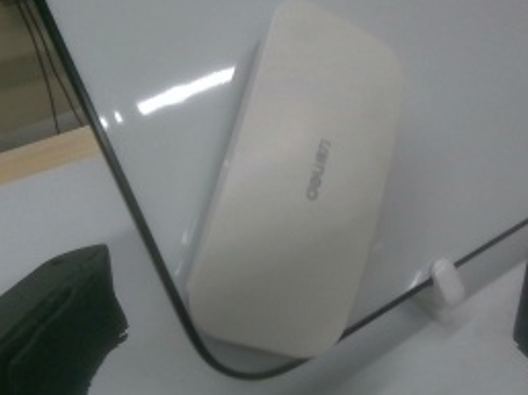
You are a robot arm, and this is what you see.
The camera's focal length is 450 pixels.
Question: From the image, estimate how long the eraser really is. I need it in inches.
Answer: 5.2 inches

Question: Grasp planning: width of the eraser in inches?
Answer: 2.5 inches

